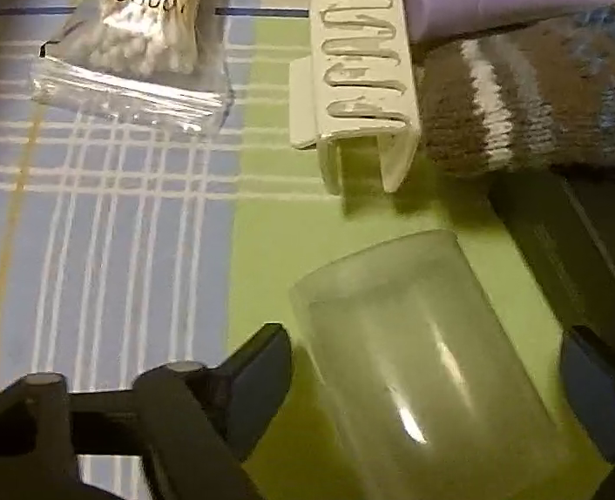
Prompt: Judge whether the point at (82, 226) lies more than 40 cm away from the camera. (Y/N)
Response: N.

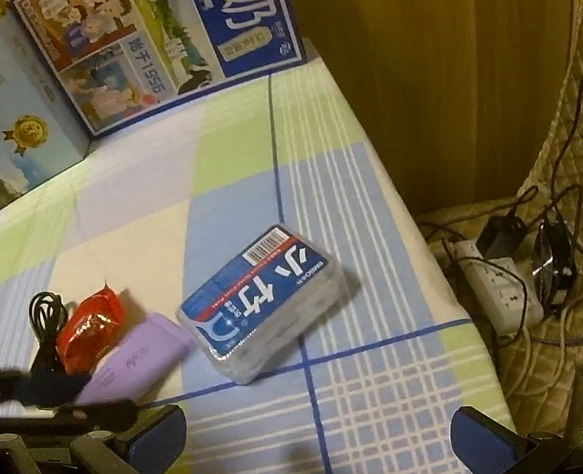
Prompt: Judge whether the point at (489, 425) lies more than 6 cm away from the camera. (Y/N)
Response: Y.

